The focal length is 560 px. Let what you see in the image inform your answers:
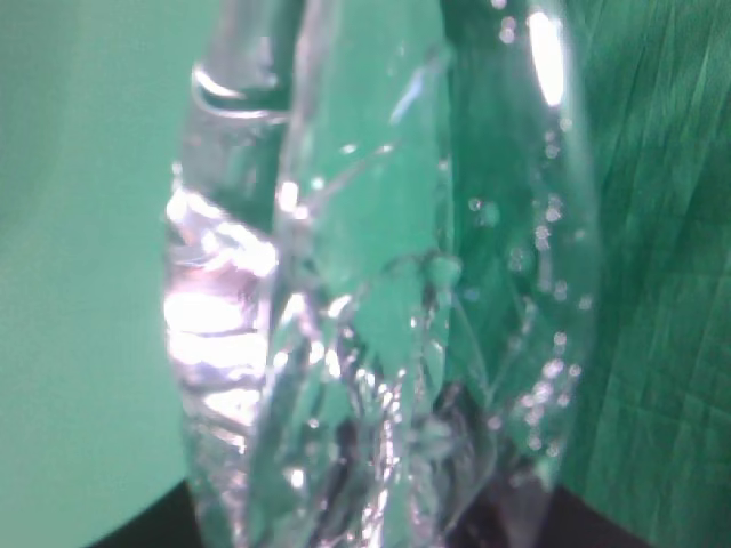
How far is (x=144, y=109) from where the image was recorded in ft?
0.881

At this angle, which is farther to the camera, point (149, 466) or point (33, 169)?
point (149, 466)

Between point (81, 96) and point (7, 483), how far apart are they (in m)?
0.162

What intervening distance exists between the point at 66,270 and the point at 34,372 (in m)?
0.044

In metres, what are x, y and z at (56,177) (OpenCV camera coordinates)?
(-0.127, -0.031, 0.230)

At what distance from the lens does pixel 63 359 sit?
24.7 cm

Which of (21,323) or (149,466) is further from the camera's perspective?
(149,466)

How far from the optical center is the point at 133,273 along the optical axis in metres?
0.277

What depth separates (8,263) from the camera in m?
0.216

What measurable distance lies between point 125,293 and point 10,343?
0.192ft

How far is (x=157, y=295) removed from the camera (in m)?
0.293

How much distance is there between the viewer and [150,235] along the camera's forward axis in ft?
0.927

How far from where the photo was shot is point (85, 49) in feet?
0.769

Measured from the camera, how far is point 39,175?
0.223 m

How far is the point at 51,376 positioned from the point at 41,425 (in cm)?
2.1

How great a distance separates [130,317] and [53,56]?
0.124 m

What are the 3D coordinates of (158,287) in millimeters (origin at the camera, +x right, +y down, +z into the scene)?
(-109, 18, 293)

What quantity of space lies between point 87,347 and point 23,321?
37 millimetres

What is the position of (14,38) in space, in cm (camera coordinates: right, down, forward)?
(-12.9, -7.8, 20.5)

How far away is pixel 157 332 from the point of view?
0.975 feet
